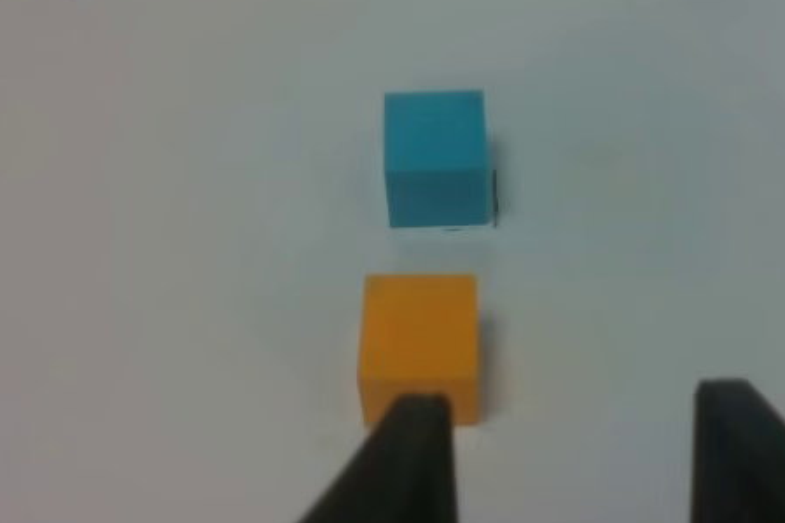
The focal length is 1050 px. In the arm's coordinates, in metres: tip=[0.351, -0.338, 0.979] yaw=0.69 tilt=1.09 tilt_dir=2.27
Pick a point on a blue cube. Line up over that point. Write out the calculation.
Blue cube: pixel (434, 158)
Where the gripper would land: below the image
Offset right in the image ≈ -0.042 m
Offset up in the image ≈ 0.211 m
Image right, in the arm's axes = (cos(yaw), sin(yaw)) = (cos(0.69), sin(0.69)) = (0.771, 0.637)
Image up, in the arm's axes = (-sin(yaw), cos(yaw)) = (-0.637, 0.771)
Move = offset right * image right + offset up * image up = -0.042 * (0.771, 0.637) + 0.211 * (-0.637, 0.771) = (-0.167, 0.136) m
New position = tip + move = (0.351, -0.338) + (-0.167, 0.136) = (0.184, -0.202) m
Distance to move = sqrt((-0.167)^2 + 0.136^2) = 0.215 m
Already lined up (within 0.02 m)? 0.215 >= 0.02, so no
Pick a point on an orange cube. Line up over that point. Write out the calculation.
Orange cube: pixel (422, 343)
Where the gripper would land: below the image
Offset right in the image ≈ -0.043 m
Offset up in the image ≈ 0.132 m
Image right, in the arm's axes = (cos(yaw), sin(yaw)) = (cos(0.69), sin(0.69)) = (0.771, 0.637)
Image up, in the arm's axes = (-sin(yaw), cos(yaw)) = (-0.637, 0.771)
Move = offset right * image right + offset up * image up = -0.043 * (0.771, 0.637) + 0.132 * (-0.637, 0.771) = (-0.117, 0.074) m
New position = tip + move = (0.351, -0.338) + (-0.117, 0.074) = (0.234, -0.264) m
Distance to move = sqrt((-0.117)^2 + 0.074^2) = 0.138 m
Already lined up (within 0.02 m)? 0.138 >= 0.02, so no
